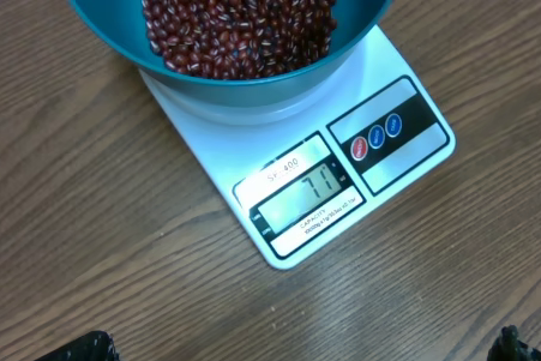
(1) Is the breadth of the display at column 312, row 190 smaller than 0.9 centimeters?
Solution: No
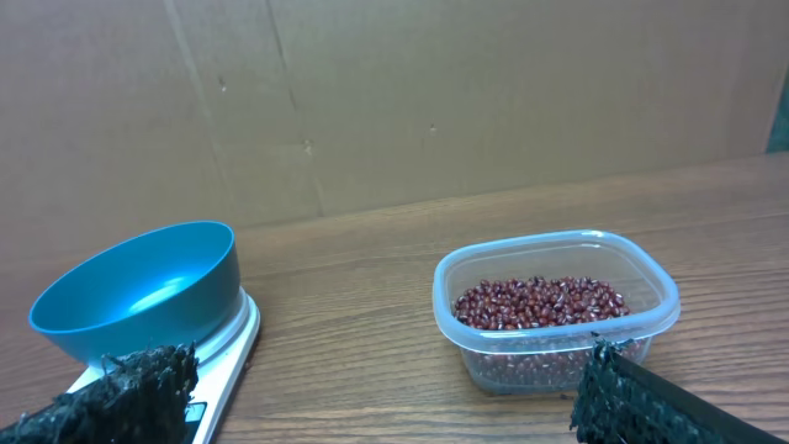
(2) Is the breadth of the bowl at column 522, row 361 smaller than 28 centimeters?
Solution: Yes
